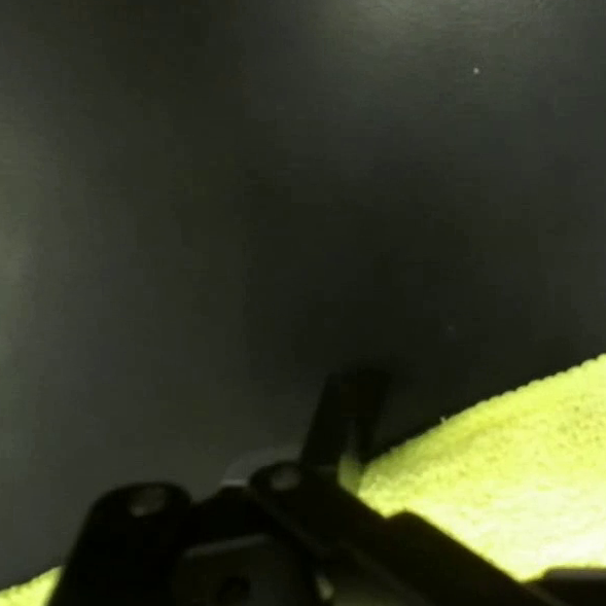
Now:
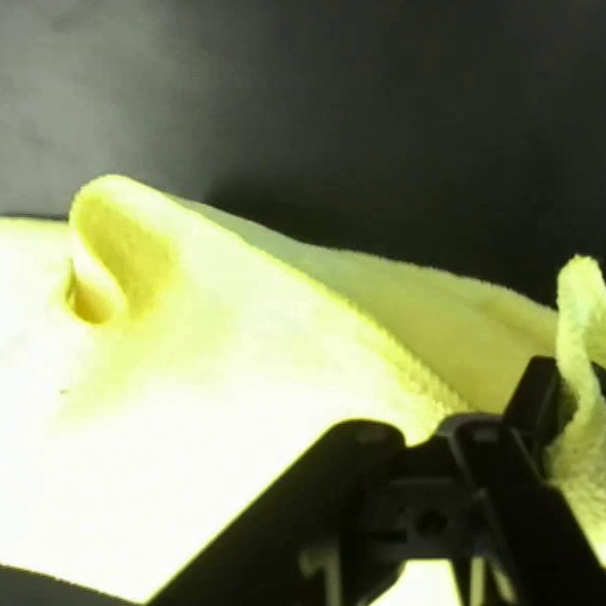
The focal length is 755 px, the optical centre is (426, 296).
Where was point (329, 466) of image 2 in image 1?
on the gripper
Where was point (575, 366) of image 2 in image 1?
moved
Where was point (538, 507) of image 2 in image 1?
on the gripper
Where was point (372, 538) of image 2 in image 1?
on the gripper
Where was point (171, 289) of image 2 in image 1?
out of view
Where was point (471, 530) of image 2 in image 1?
on the gripper
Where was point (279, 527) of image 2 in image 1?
on the gripper
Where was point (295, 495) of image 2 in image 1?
on the gripper
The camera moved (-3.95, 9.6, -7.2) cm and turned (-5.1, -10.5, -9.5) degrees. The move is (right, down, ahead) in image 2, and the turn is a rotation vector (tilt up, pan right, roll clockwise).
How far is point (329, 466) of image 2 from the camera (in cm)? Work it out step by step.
Match in image 1: it moves with the camera, so can't triangulate
Depth ≈ 11.6 cm
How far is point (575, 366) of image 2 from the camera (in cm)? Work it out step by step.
Match in image 1: it moved, so can't triangulate
Depth ≈ 15.5 cm
